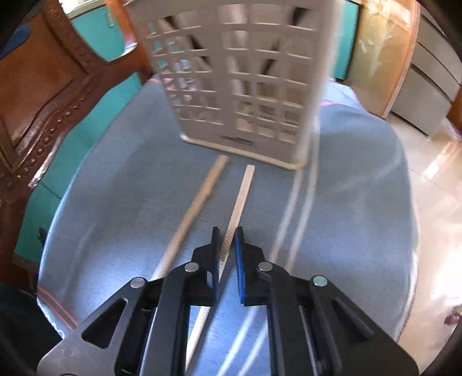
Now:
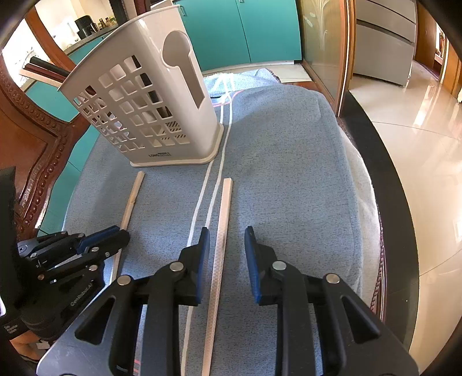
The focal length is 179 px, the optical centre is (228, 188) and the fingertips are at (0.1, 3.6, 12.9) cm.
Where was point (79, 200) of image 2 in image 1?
[97, 164]
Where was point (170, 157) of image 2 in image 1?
[251, 148]
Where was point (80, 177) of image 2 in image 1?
[104, 133]
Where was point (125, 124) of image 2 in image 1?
[217, 85]
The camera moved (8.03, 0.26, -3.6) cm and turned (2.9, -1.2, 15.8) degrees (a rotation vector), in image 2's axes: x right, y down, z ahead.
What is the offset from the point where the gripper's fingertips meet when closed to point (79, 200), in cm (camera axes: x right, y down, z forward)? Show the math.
Same point in image 1: (97, 164)
Lens distortion: too large to triangulate
Depth ~ 20.1 cm
Right of the camera ~ -22.7 cm
Down from the camera ~ 1.9 cm
From the fingertips = (right, down, depth) - fingertips = (-22.7, 1.9, 20.1) - (0.1, 3.6, 12.9) = (-22.8, -1.7, 7.2) cm
If I closed now, would that point be between the fingertips? no
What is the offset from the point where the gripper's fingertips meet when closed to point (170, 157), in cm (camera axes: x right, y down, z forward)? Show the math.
Same point in image 1: (251, 148)
Lens distortion: small
Corrected for the turn = (251, 148) rotated by (-2.9, 1.2, -15.8) degrees = (244, 152)
Shift in x = 244 - 170 = 74 px
Pixels from centre = 244 - 228 = 16 px
Depth = (focal length * move right - pixels from centre * move ahead) / shift = (179 * 8.03 - 16 * (-3.6)) / 74 = (1437.37 - (-57.6)) / 74 = 1494.97 / 74 = 20.2 cm
Right of the camera ~ -6.9 cm
Down from the camera ~ -3.7 cm
From the fingertips = (right, down, depth) - fingertips = (-6.9, -3.7, 20.2) - (0.1, 3.6, 12.9) = (-7.0, -7.3, 7.3) cm
If I closed now, would that point be between the fingertips? no
